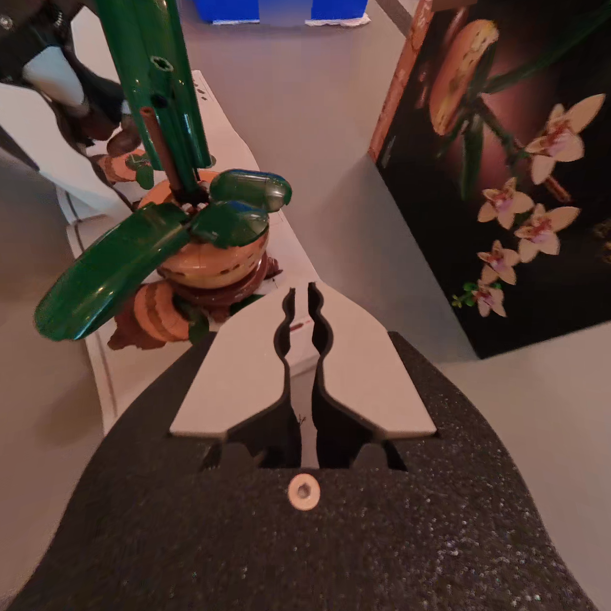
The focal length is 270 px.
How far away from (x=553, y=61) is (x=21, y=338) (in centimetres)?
36.5

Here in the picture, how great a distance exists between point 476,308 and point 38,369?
32.8 cm

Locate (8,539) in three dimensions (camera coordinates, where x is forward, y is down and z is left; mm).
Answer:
(147, 131, 164)

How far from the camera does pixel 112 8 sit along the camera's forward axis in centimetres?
9.1

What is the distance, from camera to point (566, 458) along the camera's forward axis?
7.86 inches

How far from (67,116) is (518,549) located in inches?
11.82

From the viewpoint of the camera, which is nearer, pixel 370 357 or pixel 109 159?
pixel 370 357

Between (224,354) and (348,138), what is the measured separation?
33.4 centimetres

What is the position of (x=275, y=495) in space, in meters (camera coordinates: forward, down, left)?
(0.048, 0.035, 0.005)

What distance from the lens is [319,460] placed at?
18.1cm

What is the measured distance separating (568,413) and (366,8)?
0.668m

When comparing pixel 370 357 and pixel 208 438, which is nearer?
pixel 208 438

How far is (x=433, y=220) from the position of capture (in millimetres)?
239

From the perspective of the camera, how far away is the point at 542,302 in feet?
0.543

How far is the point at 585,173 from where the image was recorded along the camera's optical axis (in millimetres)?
133

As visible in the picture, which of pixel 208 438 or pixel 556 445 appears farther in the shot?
pixel 556 445

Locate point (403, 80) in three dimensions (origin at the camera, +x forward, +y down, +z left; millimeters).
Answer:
(241, -201, -88)

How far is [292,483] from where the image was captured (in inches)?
1.98

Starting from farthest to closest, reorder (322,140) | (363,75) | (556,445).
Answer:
1. (363,75)
2. (322,140)
3. (556,445)

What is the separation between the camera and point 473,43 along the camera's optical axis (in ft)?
0.568

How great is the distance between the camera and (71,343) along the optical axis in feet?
0.632

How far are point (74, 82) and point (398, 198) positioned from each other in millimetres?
273

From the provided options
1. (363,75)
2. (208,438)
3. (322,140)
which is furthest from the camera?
(363,75)
